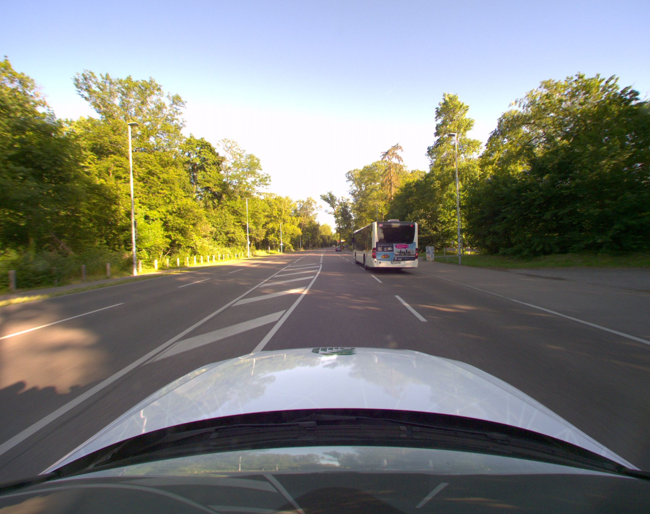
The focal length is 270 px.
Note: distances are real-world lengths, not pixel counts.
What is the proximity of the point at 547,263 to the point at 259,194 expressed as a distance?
46.2 metres

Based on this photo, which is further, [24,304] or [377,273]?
[377,273]

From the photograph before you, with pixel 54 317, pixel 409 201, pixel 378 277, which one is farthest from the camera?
pixel 409 201

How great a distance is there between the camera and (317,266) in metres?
20.2

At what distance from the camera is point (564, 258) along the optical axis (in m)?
15.7

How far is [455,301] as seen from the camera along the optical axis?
7212 mm

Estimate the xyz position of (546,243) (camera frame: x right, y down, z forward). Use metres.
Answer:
(15.47, -0.93, 18.26)

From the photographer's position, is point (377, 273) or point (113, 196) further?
point (113, 196)

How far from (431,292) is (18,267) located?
17904 mm

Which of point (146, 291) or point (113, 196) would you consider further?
point (113, 196)

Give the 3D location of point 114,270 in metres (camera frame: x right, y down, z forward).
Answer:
(-13.85, 0.88, 17.90)

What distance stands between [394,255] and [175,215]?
2380 cm

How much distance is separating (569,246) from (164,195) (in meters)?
35.2

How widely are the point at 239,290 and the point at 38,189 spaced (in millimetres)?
14617

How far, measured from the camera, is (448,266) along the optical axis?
63.0ft

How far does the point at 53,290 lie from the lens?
456 inches

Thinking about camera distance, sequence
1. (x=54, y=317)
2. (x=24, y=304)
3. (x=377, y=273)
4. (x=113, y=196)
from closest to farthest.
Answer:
(x=54, y=317) → (x=24, y=304) → (x=377, y=273) → (x=113, y=196)

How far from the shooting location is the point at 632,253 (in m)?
13.8

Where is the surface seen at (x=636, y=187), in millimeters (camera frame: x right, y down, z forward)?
(17361, -3789, 14377)

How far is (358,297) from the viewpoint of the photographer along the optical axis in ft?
26.3

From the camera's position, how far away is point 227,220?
42.5 m

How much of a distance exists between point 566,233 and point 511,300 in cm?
1606

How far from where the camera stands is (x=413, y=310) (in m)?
6.25
